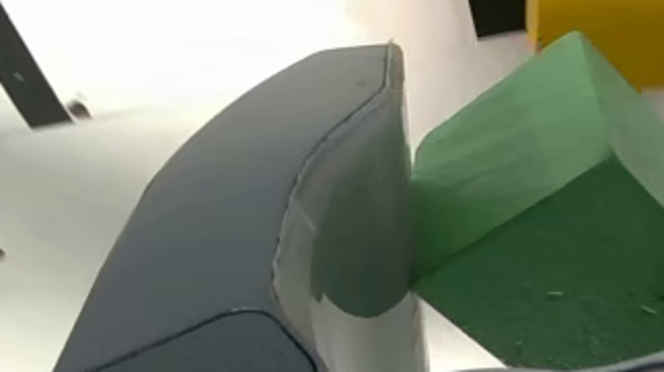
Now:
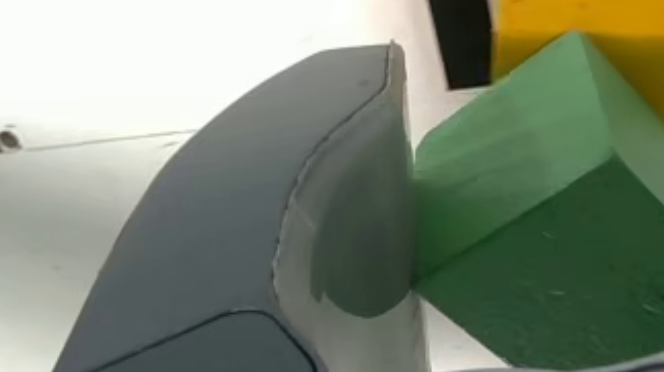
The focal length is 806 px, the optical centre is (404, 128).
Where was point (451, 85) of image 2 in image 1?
[480, 35]
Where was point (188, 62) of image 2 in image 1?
[246, 26]
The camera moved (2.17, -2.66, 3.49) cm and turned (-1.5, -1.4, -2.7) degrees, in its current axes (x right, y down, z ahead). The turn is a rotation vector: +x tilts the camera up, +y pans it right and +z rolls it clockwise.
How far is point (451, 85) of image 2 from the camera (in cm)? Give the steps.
Same point in image 1: (480, 35)
Lens distortion: small
Without the rotation = (480, 35) rotated by (1.5, 1.4, 2.7) degrees = (505, 17)
Parallax in y = 17 - 85 = -68 px
Pixels from centre = 17 - 128 = -111 px
Depth = (focal length * move down - pixels from centre * move ahead) / parallax = (806 * (-2.66) - (-111) * 3.49) / (-68) = (-2143.96 - (-387.39)) / (-68) = -1756.57 / (-68) = 25.8 cm
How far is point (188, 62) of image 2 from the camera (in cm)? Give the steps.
Same point in image 1: (246, 26)
Lens distortion: small
Without the rotation = (246, 26) rotated by (1.5, 1.4, 2.7) degrees = (271, -2)
Parallax in x = 271 - 188 = 83 px
Pixels from centre = 271 - 404 = -133 px
Depth = (focal length * move right - pixels from centre * move ahead) / parallax = (806 * 2.17 - (-133) * 3.49) / 83 = (1749.02 - (-464.17)) / 83 = 2213.19 / 83 = 26.7 cm
